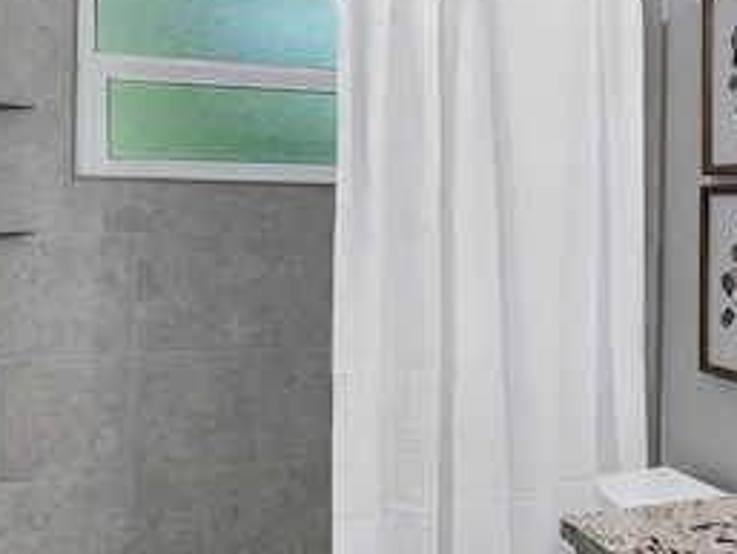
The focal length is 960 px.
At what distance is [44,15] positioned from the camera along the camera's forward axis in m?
2.66

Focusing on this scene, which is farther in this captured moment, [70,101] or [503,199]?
[70,101]

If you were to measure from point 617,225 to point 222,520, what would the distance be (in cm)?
144

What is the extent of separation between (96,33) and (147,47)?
0.13 meters

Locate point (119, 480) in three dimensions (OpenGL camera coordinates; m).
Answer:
(-0.64, -0.54, -2.80)

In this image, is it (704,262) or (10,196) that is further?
(10,196)

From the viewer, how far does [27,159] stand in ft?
8.80

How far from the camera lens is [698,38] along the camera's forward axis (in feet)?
6.71

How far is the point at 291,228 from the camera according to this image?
9.40ft

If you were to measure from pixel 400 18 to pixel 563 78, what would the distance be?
390 mm

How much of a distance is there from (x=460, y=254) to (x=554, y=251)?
0.22m

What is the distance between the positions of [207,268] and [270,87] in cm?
55

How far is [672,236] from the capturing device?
2156 millimetres

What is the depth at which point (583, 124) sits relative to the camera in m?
2.13

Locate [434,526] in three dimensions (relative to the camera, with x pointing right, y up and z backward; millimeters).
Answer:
(149, -526, -2081)

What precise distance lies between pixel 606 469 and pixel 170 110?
154 cm

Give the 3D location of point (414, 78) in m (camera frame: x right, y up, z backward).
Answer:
(0.10, 0.42, -2.05)

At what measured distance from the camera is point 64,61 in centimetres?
269

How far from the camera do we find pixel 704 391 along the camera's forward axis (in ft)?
6.75

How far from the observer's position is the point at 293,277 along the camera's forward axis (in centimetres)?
287
